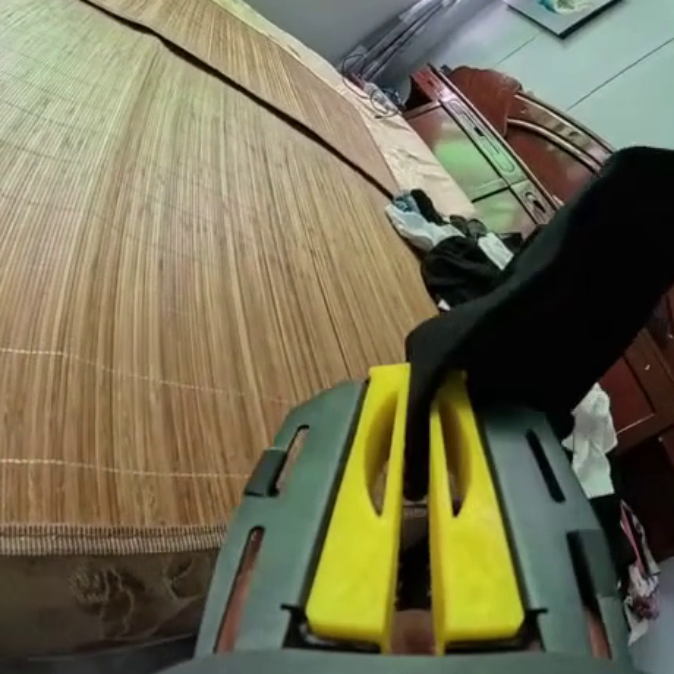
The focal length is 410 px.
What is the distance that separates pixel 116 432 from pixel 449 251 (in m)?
1.109

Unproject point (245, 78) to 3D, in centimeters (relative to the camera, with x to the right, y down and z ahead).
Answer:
(-29.9, -77.1, 111.1)

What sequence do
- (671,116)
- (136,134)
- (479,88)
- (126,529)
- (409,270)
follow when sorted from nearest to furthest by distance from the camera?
(126,529) < (136,134) < (409,270) < (671,116) < (479,88)

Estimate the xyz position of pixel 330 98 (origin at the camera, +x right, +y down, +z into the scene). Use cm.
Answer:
(-6.7, -113.3, 181.4)

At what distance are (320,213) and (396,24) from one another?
3.283m

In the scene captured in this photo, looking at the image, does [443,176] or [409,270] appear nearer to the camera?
[409,270]

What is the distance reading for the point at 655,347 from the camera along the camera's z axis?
1.325 m

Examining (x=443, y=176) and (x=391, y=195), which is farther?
(x=443, y=176)

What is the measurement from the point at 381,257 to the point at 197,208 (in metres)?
0.560

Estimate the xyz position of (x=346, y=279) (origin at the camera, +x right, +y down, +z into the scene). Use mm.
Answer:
(18, -119, 851)

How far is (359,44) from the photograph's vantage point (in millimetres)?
3184

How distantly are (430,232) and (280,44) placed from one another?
1337mm

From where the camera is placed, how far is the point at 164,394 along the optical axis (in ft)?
1.308

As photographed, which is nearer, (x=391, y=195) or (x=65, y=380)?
(x=65, y=380)

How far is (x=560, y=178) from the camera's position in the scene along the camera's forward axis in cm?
205.3

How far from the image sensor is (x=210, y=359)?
1.546 ft

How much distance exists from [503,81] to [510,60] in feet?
1.056

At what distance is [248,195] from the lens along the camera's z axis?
0.762m

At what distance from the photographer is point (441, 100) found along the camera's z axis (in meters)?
2.703

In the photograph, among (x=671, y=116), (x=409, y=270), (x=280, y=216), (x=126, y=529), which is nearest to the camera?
(x=126, y=529)

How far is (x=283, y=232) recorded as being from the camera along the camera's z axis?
0.789 m

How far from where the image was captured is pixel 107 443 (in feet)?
1.064

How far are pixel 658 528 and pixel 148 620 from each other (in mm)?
1827
